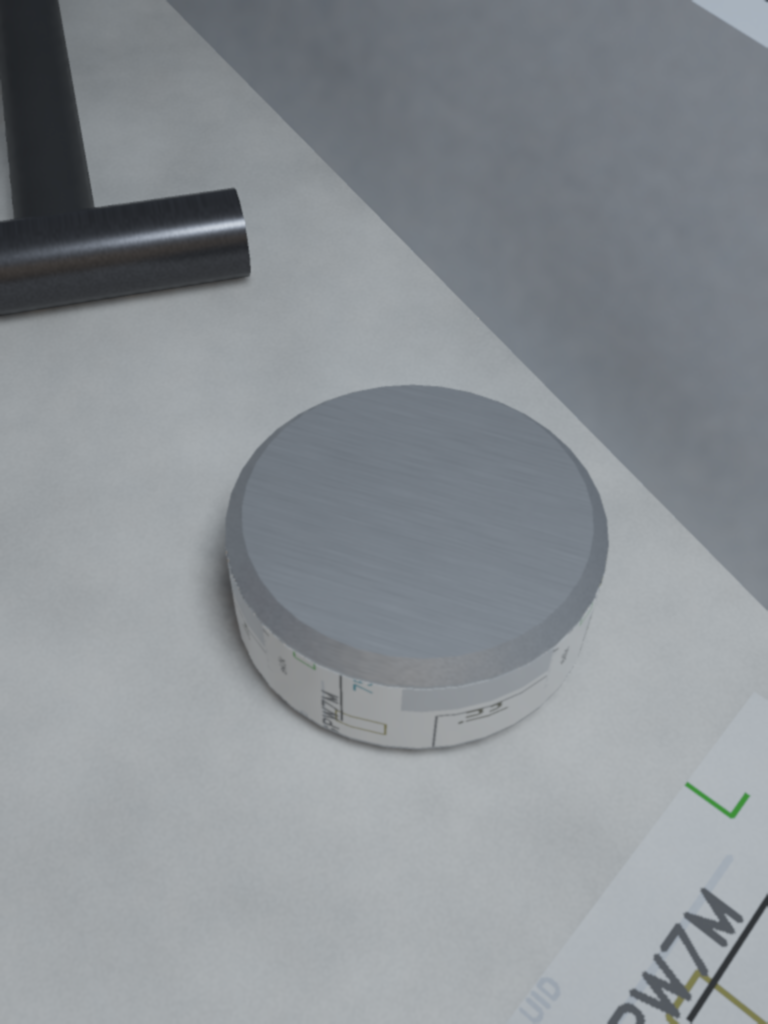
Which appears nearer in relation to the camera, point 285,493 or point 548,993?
point 548,993

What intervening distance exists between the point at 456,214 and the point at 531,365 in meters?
0.05

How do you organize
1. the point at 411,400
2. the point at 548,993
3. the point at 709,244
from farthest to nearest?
1. the point at 411,400
2. the point at 709,244
3. the point at 548,993

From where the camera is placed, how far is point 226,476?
0.29 m

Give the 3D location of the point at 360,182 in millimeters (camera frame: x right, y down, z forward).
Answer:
(-8, -111, 363)

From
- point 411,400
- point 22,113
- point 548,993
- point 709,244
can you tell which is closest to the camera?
point 548,993

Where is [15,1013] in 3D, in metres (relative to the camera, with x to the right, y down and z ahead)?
(-0.069, 0.094, 0.203)

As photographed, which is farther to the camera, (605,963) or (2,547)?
(2,547)

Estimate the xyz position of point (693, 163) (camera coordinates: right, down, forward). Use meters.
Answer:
(0.064, -0.073, 0.224)

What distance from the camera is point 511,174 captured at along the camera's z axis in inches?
11.16

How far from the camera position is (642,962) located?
21.0cm

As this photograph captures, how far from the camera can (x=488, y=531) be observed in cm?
23.3

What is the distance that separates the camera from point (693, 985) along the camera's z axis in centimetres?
20.8

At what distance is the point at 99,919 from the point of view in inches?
8.42

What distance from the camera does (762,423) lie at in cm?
23.8

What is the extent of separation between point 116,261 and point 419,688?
0.559 ft

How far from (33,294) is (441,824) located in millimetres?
193

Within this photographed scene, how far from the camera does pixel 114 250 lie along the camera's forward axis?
0.31m

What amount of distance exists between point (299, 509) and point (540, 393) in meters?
0.10

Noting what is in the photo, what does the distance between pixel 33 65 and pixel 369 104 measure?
0.12 meters

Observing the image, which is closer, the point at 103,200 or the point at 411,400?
the point at 411,400

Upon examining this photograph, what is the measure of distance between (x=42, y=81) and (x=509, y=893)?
0.30 metres

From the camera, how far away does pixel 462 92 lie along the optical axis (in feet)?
0.94
